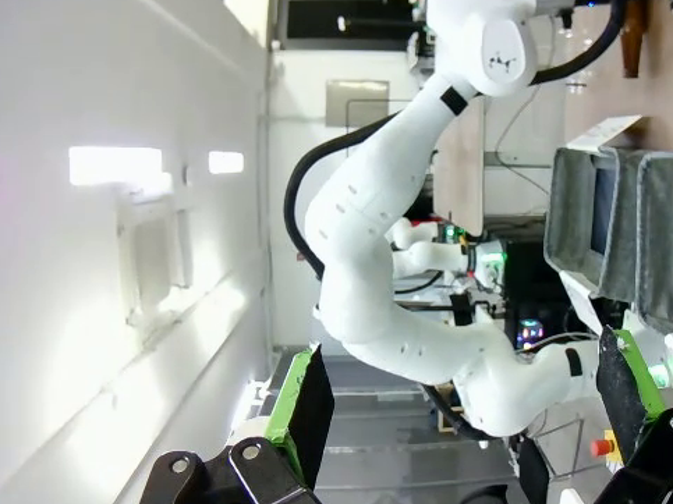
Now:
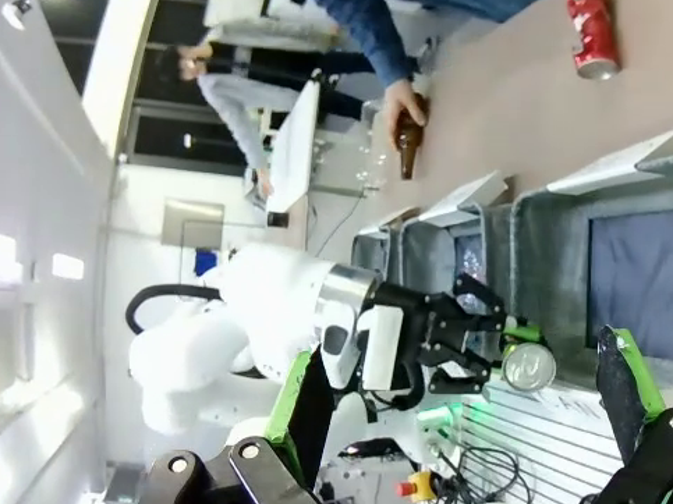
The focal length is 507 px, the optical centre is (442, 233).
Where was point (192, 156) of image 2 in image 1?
[350, 36]
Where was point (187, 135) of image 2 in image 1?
[340, 18]
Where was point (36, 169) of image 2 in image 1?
[178, 73]
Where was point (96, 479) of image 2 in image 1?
[262, 367]
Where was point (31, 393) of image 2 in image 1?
[189, 298]
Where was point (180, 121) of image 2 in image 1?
[332, 1]
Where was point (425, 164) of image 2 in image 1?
[657, 61]
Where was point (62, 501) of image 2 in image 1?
[224, 398]
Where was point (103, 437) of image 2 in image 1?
[270, 323]
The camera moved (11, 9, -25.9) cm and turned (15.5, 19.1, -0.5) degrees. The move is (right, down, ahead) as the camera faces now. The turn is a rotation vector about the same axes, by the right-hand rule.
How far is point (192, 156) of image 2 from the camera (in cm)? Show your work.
In image 1: (350, 36)
Lens distortion: too large to triangulate
Depth ≈ 585.6 cm
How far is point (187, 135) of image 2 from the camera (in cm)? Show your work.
In image 1: (340, 18)
Lens distortion: too large to triangulate
Depth ≈ 580.8 cm
